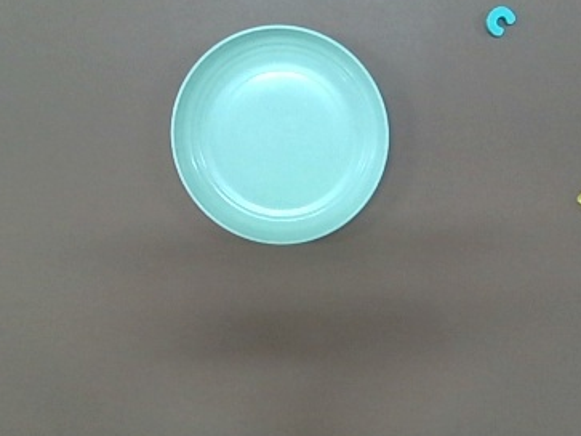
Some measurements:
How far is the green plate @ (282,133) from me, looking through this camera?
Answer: 58.1 cm
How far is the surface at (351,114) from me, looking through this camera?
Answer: 57.3 cm
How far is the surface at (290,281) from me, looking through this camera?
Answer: 61.9 cm
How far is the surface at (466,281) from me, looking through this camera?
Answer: 61.0 cm
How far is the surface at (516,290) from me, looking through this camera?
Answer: 60.9 cm
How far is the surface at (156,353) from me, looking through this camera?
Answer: 64.4 cm
